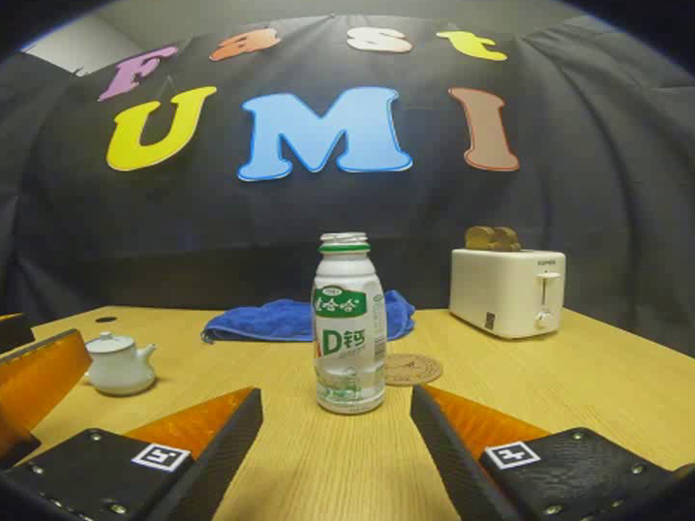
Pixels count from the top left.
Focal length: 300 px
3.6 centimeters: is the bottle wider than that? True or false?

true

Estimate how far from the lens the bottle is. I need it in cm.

22.8

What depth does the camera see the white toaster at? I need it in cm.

37.5

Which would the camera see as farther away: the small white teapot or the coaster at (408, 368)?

coaster

